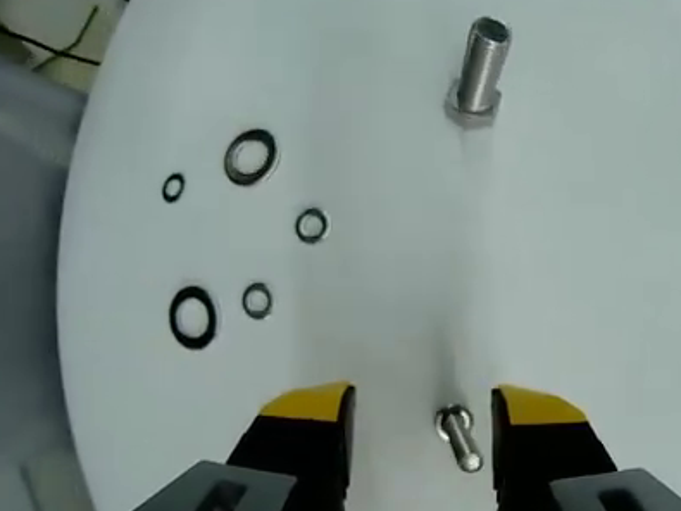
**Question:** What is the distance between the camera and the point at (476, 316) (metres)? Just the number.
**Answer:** 0.168

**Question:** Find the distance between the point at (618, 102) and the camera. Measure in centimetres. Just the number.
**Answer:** 17.1

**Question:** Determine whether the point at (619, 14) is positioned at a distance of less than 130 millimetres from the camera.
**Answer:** No.

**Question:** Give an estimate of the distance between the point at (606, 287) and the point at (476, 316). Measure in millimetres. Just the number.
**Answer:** 75

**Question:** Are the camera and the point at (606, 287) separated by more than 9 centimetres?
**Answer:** Yes.

